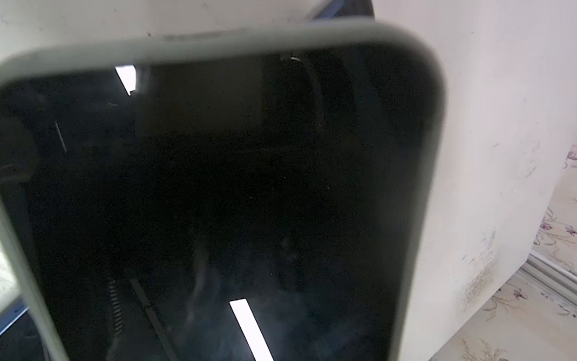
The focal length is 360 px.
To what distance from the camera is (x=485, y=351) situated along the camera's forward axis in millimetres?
790

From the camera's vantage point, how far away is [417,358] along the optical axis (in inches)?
26.02

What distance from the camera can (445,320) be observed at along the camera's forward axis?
2.100ft

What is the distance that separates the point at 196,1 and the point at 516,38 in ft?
0.90

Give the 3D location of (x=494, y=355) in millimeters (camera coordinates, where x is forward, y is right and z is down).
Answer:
(783, 407, 331)

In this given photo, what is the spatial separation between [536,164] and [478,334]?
0.45 metres

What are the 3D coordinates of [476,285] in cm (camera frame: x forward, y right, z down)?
(64.5, 30.5, 16.4)

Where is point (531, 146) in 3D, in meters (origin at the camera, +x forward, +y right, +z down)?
(0.460, 0.275, -0.036)

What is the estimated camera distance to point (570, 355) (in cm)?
75.4

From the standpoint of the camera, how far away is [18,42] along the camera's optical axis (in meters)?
0.11

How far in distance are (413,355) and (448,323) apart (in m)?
0.09

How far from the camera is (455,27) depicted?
0.25 metres

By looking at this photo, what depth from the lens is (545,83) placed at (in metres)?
0.39

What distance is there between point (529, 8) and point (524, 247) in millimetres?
544

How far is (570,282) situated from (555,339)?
0.11 metres

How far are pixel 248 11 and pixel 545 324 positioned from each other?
890mm

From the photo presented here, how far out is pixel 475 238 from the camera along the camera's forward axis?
0.51 meters

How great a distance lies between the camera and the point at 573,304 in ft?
2.61
